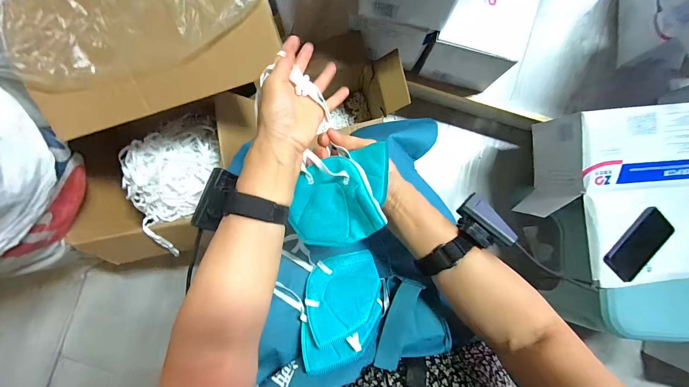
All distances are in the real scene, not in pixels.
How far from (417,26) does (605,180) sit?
1.697 feet

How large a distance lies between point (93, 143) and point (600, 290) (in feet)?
3.723

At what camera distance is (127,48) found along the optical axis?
443 millimetres

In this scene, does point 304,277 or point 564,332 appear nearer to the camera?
point 564,332

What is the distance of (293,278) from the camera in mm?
434

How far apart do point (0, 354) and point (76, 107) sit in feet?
3.182

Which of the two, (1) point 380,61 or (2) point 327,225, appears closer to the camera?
(2) point 327,225

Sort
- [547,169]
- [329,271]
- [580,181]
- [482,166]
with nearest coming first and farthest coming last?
[329,271], [580,181], [547,169], [482,166]

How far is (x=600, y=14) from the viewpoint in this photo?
77.4cm

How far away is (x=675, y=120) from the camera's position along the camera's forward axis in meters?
0.560

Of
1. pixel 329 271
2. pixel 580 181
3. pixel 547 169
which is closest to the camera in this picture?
pixel 329 271

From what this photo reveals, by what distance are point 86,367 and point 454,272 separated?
1255 millimetres

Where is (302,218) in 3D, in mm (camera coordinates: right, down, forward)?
(-53, 32, 369)

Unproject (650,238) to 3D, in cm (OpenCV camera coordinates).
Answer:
(62.3, 9.2, 59.7)

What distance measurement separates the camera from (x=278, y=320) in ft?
1.365

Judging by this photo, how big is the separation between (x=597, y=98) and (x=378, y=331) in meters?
0.907

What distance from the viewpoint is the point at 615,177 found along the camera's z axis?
606 millimetres

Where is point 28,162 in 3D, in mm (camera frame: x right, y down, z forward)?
(-464, -46, 430)

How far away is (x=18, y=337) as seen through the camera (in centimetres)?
90.0

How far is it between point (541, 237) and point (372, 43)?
28.44 inches

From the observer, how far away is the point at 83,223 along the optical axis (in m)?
0.644

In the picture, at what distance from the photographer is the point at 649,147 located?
57.0 cm
